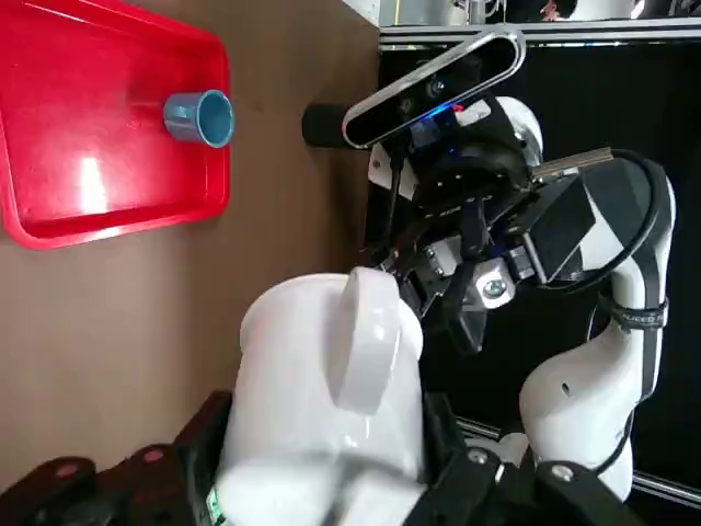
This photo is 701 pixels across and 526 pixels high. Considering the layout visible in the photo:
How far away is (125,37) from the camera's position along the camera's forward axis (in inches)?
20.80

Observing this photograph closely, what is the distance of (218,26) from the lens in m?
0.666

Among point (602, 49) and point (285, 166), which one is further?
point (602, 49)

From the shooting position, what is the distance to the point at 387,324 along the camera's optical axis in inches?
4.68

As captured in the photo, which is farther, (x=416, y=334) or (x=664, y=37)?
(x=664, y=37)

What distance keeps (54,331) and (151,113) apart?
1.020 feet

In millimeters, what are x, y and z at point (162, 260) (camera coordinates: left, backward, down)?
(287, -641, -13)

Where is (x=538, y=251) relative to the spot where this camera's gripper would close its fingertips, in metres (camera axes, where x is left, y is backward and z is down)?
(-0.113, -0.082, -0.060)

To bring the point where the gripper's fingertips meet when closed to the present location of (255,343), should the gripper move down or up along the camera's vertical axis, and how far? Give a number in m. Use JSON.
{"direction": "up", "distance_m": 0.026}

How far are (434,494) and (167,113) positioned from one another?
0.640 m

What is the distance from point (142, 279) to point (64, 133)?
0.217 m

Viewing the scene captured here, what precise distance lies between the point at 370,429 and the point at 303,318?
0.134 ft

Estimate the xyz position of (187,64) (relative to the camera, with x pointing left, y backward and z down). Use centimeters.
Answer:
(24.4, -62.5, -30.4)

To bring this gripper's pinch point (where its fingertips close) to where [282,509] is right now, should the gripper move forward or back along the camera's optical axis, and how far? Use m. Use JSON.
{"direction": "back", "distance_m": 0.035}

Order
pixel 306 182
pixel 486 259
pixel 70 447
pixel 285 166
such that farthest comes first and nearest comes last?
pixel 306 182 → pixel 285 166 → pixel 70 447 → pixel 486 259

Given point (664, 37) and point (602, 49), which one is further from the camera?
point (602, 49)

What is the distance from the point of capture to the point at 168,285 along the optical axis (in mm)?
660

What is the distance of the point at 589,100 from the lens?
3.480ft

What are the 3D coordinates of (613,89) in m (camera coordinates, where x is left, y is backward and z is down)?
(-0.644, -1.036, -0.442)

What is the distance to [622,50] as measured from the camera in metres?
1.013

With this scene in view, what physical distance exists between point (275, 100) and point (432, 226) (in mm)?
672

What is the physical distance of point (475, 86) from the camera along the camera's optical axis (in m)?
0.263

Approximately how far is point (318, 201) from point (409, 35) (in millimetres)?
593

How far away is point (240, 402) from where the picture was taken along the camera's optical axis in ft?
0.416

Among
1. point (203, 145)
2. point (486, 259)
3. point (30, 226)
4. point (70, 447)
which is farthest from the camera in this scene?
point (203, 145)

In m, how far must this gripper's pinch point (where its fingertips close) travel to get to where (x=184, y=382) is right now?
0.657

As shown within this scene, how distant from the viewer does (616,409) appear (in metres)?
0.456
